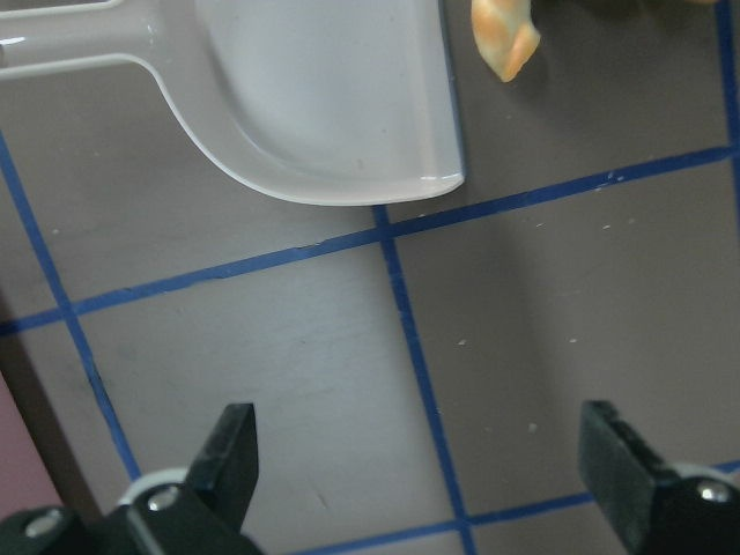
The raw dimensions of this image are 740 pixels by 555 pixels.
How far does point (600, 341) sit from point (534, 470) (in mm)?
114

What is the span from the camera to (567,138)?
35.5cm

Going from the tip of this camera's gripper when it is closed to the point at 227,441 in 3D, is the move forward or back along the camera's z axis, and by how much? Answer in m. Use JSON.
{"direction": "back", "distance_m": 0.039}

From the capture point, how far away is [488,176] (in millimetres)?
362

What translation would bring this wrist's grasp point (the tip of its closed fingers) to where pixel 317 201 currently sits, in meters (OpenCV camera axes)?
(-0.048, -0.083, 0.162)

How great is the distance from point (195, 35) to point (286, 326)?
7.88 inches

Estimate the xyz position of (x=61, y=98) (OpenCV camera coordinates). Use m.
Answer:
(-0.209, -0.117, 0.355)

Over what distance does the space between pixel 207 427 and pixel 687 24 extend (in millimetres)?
431

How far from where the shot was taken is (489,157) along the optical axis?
0.359 m

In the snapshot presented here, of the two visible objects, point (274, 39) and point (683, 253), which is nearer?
point (274, 39)

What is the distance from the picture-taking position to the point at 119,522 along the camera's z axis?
0.314ft

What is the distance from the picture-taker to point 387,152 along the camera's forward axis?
358 mm

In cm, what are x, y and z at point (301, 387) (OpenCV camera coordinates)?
(-5.8, 8.4, 40.4)

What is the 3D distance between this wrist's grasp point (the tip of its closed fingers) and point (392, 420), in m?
0.260

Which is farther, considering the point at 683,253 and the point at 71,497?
the point at 71,497

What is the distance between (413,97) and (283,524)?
1.121 ft

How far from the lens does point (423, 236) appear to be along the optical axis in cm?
37.3

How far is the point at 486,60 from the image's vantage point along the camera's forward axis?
335mm

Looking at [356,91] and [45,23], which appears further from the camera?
[356,91]

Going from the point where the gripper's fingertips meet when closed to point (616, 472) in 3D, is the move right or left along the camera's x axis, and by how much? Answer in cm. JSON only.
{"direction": "right", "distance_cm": 4.2}

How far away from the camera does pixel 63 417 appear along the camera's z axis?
1.361 feet

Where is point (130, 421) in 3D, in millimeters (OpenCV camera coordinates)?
(-191, 112, 414)

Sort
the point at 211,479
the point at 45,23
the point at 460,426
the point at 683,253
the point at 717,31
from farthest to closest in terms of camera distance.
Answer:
the point at 460,426 → the point at 683,253 → the point at 717,31 → the point at 45,23 → the point at 211,479

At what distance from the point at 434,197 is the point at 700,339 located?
21.8cm

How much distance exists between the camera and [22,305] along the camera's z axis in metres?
0.392

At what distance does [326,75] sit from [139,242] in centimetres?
17.3

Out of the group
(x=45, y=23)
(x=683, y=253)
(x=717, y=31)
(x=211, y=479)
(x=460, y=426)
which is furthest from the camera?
(x=460, y=426)
